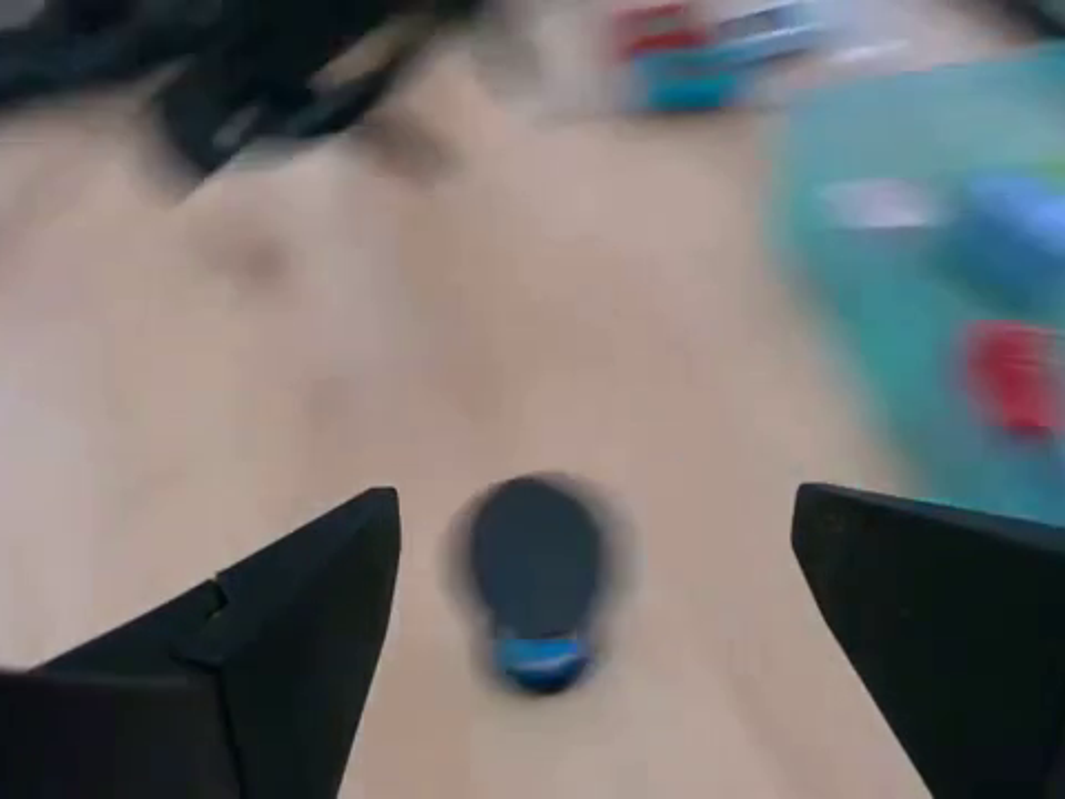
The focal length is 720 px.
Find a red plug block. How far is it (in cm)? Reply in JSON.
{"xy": [1012, 378], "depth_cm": 27.1}
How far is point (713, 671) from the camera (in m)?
0.274
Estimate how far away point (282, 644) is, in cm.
7.0
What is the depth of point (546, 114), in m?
0.443
